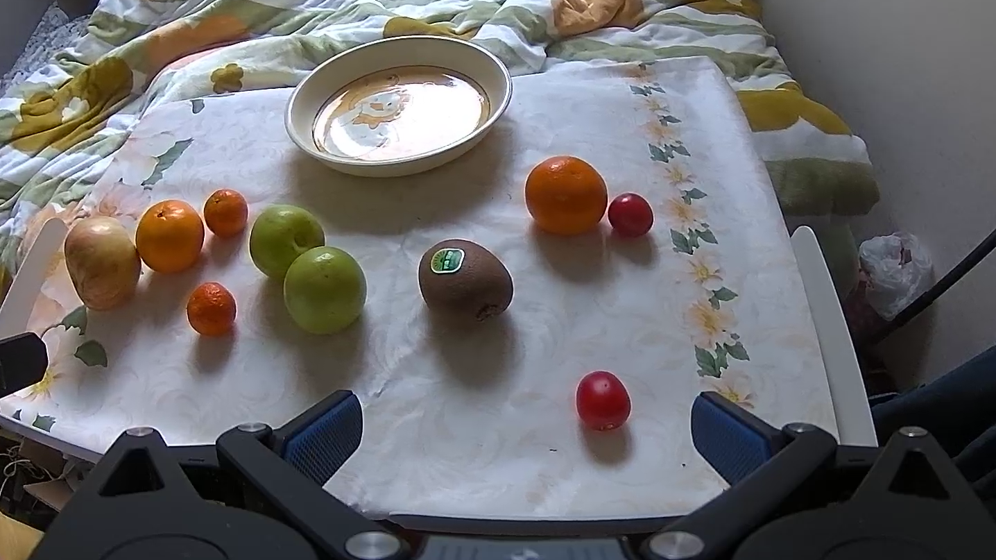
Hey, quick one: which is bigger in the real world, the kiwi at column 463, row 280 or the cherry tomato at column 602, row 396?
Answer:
the kiwi
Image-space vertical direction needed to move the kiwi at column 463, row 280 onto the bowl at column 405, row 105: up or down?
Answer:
up
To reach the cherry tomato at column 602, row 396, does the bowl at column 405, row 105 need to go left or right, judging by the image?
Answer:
right
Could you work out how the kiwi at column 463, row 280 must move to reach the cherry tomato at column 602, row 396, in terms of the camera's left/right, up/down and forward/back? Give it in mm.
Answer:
76 millimetres to the right / 62 millimetres down / 21 millimetres back
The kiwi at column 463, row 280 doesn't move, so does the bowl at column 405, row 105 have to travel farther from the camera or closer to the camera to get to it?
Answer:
closer
